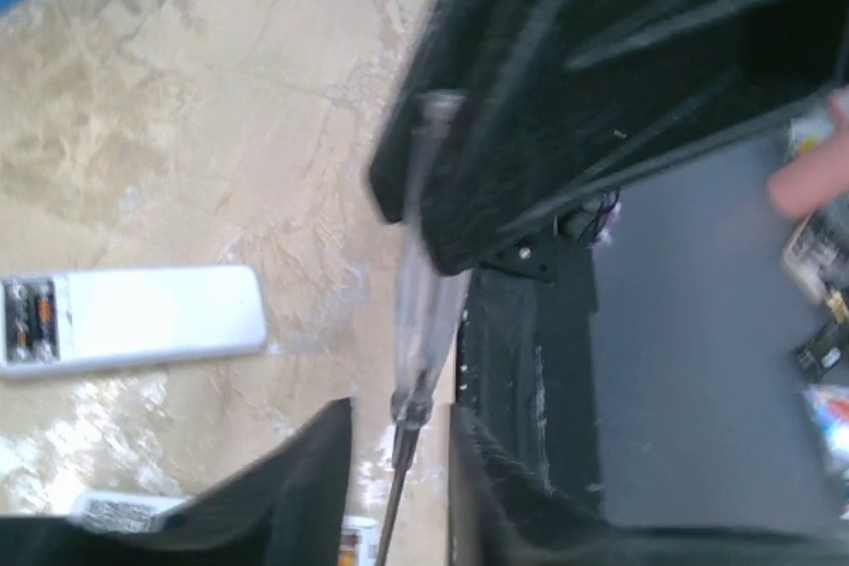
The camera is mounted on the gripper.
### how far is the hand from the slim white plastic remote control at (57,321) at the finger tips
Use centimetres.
22.6 cm.

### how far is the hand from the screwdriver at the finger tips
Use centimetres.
5.2 cm.

